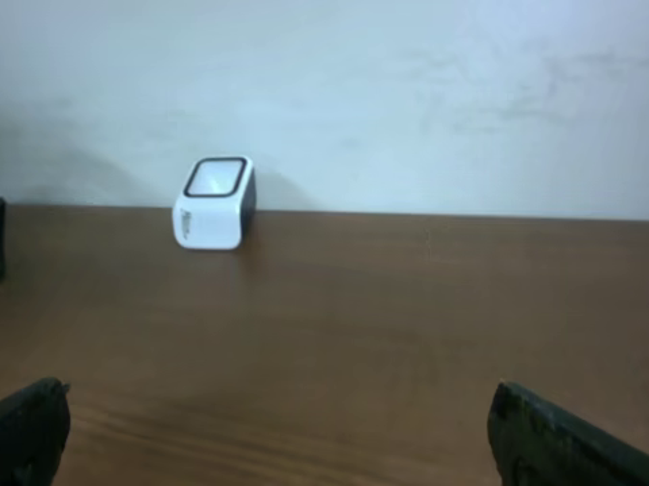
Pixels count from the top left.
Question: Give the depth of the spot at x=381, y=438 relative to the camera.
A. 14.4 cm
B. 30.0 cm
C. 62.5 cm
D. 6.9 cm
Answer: B

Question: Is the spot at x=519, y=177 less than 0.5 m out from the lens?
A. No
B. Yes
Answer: A

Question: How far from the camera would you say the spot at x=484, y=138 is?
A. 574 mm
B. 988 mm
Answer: A

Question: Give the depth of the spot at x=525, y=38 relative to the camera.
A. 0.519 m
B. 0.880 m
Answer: A

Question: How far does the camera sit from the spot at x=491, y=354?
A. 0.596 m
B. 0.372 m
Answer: B

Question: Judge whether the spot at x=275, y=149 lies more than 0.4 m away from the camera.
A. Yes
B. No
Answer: A

